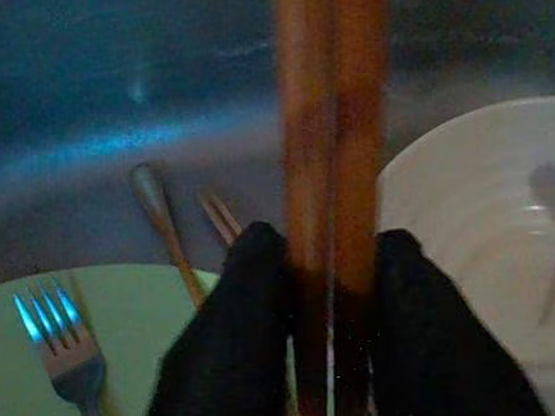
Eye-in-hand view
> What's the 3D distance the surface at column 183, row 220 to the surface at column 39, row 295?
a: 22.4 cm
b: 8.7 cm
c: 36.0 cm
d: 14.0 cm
b
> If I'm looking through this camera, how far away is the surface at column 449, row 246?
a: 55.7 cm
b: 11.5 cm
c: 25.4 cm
c
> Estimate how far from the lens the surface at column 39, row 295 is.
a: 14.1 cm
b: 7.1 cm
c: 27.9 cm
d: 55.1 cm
c
